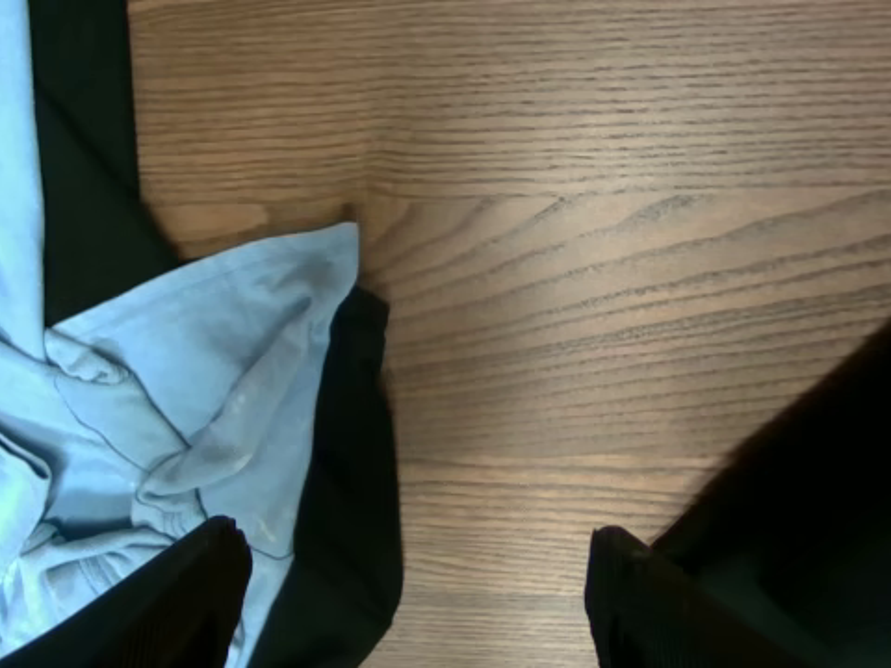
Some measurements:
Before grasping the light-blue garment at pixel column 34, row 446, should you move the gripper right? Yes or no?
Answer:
no
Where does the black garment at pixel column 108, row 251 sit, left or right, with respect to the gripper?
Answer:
left
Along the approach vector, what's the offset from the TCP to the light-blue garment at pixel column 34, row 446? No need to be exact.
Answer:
roughly 16 cm
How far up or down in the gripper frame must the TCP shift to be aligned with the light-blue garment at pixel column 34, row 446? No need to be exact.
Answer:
10 cm down
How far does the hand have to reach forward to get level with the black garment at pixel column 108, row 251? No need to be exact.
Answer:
roughly 19 cm
